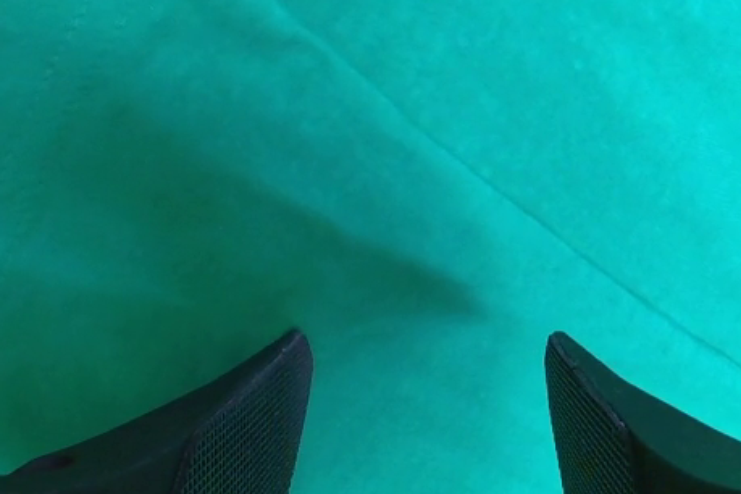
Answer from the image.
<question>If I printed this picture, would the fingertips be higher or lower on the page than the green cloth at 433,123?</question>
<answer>lower</answer>
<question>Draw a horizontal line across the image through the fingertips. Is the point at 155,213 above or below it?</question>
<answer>above</answer>
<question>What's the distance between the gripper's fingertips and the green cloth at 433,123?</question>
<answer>about 5.4 centimeters</answer>
